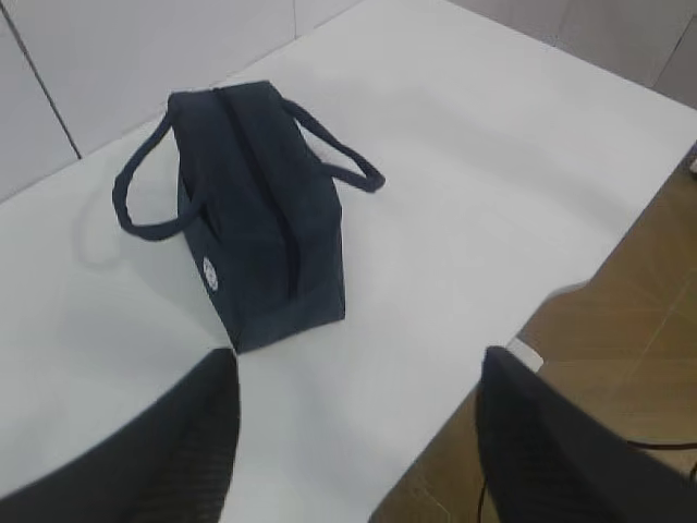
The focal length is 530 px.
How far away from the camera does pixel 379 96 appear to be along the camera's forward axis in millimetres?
813

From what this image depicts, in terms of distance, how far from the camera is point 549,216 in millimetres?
670

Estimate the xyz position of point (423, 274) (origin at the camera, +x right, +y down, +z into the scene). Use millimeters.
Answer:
(85, 35, 613)

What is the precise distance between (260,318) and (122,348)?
0.163 meters

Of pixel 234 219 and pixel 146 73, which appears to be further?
pixel 146 73

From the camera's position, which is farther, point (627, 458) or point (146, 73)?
point (146, 73)

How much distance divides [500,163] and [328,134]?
0.326 metres

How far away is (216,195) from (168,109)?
13.8 centimetres

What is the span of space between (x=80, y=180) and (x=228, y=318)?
12.93 inches

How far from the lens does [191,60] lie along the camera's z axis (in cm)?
77.3

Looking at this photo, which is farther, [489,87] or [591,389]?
[591,389]

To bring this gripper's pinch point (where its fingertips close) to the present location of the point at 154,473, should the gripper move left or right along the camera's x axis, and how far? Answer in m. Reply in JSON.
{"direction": "left", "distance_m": 0.029}

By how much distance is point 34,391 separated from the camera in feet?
1.711

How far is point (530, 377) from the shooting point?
10.1cm

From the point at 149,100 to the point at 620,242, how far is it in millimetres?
647

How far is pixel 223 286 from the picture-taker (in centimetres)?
49.7

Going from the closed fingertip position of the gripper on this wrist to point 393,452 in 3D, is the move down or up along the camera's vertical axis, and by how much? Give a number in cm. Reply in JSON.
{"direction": "down", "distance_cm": 15.5}

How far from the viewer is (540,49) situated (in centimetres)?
89.4

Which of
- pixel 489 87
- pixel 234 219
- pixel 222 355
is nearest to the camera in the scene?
pixel 222 355

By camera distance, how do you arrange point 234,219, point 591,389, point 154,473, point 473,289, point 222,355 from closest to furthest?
point 154,473, point 222,355, point 234,219, point 473,289, point 591,389

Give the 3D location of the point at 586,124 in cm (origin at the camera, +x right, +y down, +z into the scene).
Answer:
(34.3, -17.2, 77.9)

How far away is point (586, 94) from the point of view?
822 mm

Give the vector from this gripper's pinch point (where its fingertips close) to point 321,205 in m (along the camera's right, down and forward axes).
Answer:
(-0.026, -0.069, 0.345)

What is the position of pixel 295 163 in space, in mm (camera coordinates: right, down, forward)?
(-48, -72, 482)

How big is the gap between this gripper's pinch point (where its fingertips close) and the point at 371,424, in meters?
0.410

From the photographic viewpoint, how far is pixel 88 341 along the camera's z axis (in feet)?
1.822

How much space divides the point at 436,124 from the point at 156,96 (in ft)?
1.312
